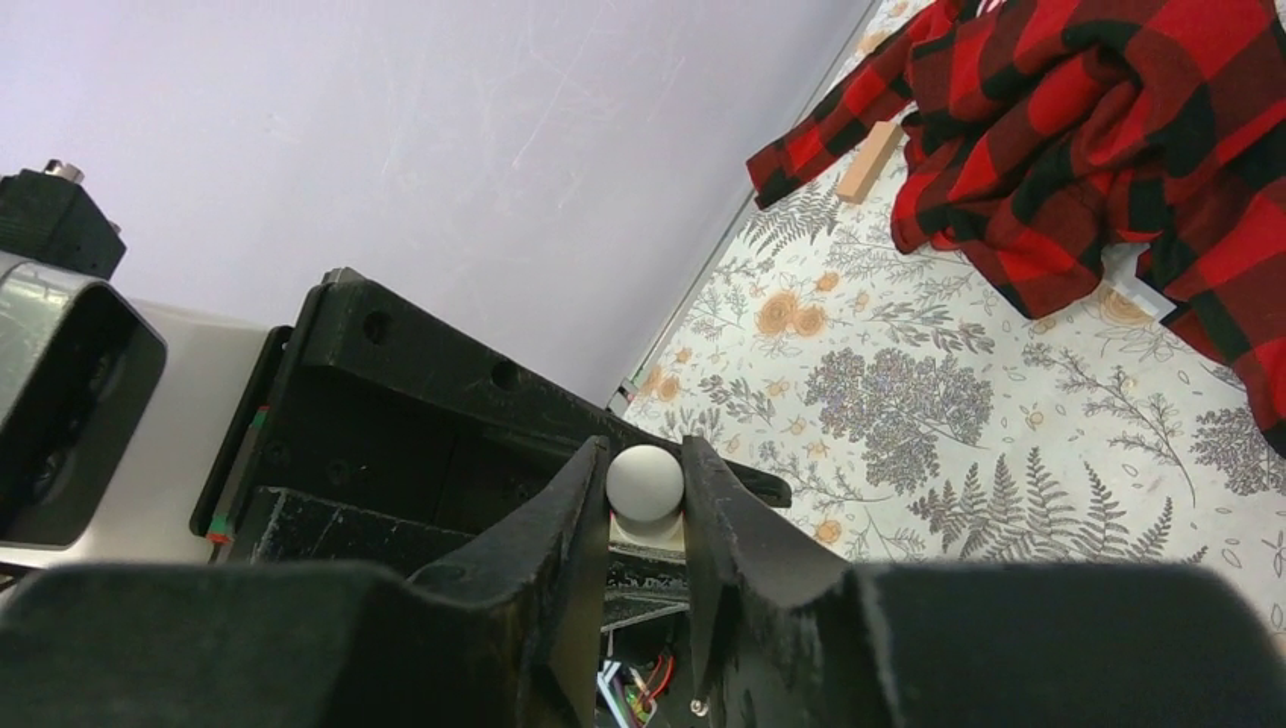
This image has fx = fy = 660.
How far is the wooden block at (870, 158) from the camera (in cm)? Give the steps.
Actual span ≈ 7.8 cm
Edge pixels: (845, 199), (892, 123)
Span in the image = sqrt((892 - 845)^2 + (199 - 123)^2) = 89 px
Distance = focal length * actual span / span in the image = 660 * 7.8 / 89 = 57.8 cm
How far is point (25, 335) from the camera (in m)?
0.095
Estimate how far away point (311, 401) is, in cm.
14.4
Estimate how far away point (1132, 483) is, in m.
0.360
